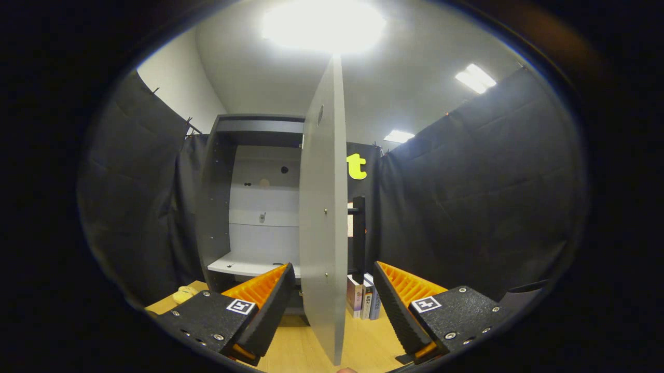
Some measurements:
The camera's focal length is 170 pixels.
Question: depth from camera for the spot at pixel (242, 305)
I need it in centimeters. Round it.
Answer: 6 centimeters

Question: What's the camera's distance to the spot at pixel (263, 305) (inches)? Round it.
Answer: 3 inches

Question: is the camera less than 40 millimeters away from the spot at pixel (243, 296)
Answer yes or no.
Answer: no

